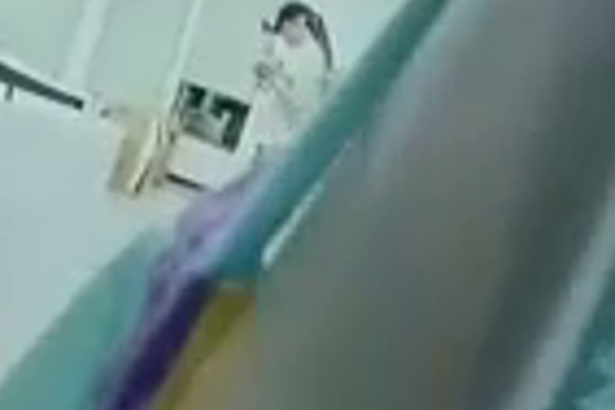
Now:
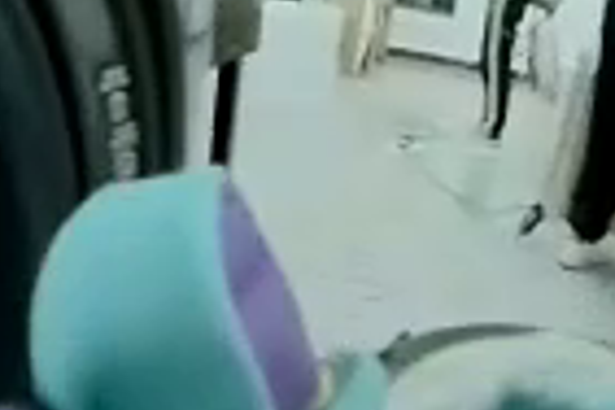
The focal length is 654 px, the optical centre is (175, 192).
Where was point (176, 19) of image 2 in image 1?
out of view
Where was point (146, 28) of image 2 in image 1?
out of view
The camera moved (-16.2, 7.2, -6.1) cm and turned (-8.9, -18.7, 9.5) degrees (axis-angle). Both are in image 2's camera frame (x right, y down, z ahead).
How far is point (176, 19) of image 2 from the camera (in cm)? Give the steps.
In image 1: out of view, so can't triangulate
Depth by eye ~ 24.7 cm
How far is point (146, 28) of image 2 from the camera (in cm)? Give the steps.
In image 1: out of view, so can't triangulate
Depth by eye ~ 24.2 cm
